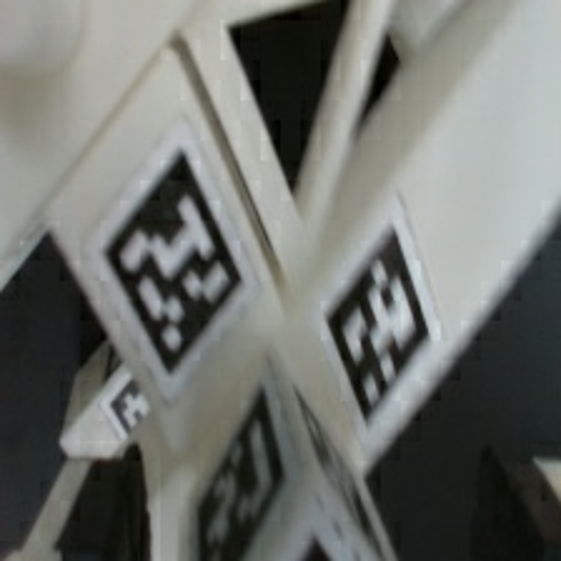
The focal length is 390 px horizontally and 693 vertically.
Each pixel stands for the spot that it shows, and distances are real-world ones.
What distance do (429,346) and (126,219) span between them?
2.82 inches

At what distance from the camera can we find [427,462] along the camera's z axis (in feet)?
0.636

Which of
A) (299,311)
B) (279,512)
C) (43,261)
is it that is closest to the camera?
(279,512)

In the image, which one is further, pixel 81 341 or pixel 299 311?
pixel 81 341

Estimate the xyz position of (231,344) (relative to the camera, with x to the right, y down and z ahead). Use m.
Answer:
(-0.012, 0.009, 0.088)

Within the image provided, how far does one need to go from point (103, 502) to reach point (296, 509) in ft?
0.112

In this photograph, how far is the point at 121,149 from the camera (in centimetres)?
7.7

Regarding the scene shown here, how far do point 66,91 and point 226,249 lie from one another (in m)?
0.034

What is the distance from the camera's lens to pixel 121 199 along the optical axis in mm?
78

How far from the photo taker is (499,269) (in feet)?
0.323

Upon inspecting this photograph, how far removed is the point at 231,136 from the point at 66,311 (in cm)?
12.0

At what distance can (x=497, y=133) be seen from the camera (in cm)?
9.3

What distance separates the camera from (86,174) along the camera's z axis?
76 mm

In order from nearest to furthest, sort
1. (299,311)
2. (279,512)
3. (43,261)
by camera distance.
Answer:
1. (279,512)
2. (299,311)
3. (43,261)

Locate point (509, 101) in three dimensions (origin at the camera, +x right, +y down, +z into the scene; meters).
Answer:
(0.052, -0.023, 0.092)

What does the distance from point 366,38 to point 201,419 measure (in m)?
0.059

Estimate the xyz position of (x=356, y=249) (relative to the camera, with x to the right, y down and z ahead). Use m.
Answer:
(0.017, -0.003, 0.090)

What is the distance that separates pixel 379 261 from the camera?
0.092m

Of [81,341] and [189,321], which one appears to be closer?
[189,321]

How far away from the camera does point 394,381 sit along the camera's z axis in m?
0.097

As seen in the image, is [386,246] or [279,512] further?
[386,246]

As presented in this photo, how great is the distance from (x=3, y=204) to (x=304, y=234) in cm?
5.9

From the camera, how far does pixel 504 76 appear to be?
0.091 m
